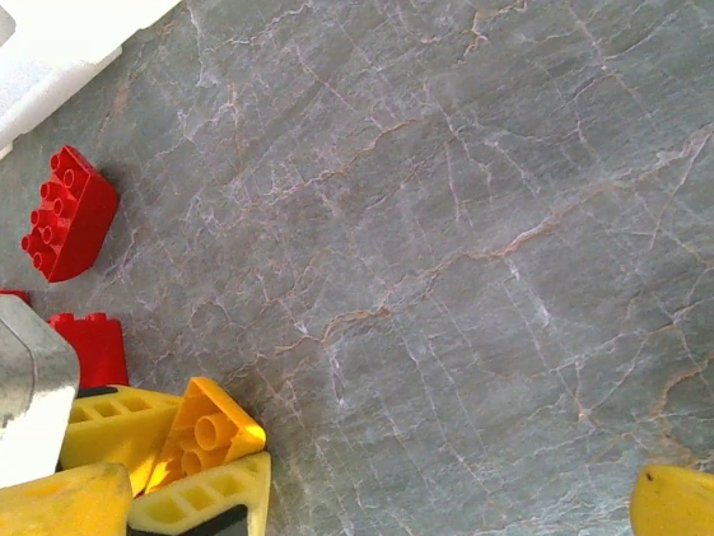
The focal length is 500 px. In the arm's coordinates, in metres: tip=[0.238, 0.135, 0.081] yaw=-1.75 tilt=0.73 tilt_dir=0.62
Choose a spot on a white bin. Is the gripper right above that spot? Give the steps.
White bin: pixel (43, 51)
Spot straight below the gripper: (503, 423)
Offset right in the picture ≈ -0.189 m
Offset up in the picture ≈ 0.149 m
Picture right, in the arm's axes = (cos(yaw), sin(yaw)) = (cos(-1.75), sin(-1.75)) = (-0.178, -0.984)
Picture up, in the arm's axes = (-sin(yaw), cos(yaw)) = (0.984, -0.178)
Move = offset right × picture right + offset up × picture up = -0.189 × (-0.178, -0.984) + 0.149 × (0.984, -0.178) = (0.180, 0.159) m
Target = tip + move = (0.238, 0.135) + (0.180, 0.159) = (0.418, 0.294) m
Distance to move = √(0.180² + 0.159²) = 0.240 m
Lined up (within 0.02 m)? 0.240 ≥ 0.02, so no
